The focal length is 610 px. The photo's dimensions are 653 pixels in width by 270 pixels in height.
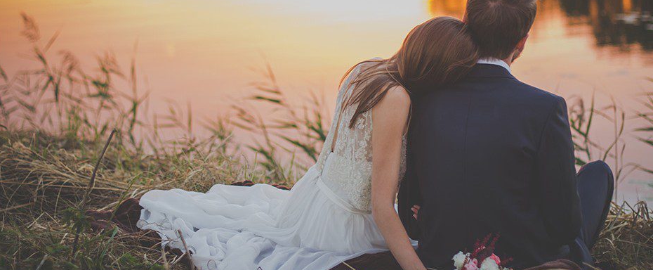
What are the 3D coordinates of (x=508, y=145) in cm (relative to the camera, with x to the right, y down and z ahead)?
(54, 3, 179)

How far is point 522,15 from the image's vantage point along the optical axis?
6.09ft

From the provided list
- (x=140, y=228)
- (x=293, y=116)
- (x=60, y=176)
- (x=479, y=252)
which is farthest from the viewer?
(x=293, y=116)

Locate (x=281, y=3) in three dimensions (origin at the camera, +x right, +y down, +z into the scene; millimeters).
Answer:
(-706, -2044, 9502)

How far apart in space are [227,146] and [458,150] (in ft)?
9.10

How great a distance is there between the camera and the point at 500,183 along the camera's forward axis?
6.06 feet

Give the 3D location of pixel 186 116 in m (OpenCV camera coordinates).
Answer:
(-1.13, -0.15, 4.94)

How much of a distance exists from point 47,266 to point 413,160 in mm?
1203

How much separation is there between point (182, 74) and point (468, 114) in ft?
17.1

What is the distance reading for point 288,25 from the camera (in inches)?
318

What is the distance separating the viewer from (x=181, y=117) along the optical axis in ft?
16.0

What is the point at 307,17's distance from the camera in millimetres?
8592

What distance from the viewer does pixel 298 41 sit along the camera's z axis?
7.35 metres

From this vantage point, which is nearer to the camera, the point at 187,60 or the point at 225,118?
the point at 225,118

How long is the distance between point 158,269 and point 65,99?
10.6 ft

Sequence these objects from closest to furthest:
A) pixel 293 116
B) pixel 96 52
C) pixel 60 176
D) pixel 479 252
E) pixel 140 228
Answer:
pixel 479 252 → pixel 140 228 → pixel 60 176 → pixel 293 116 → pixel 96 52

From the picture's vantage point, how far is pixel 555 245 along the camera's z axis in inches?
77.9

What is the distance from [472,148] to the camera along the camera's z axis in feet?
6.05

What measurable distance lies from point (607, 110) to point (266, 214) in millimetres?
4063

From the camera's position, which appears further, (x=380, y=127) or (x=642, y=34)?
(x=642, y=34)

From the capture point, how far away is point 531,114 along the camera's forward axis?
5.75 ft

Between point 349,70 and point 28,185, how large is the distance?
6.27ft
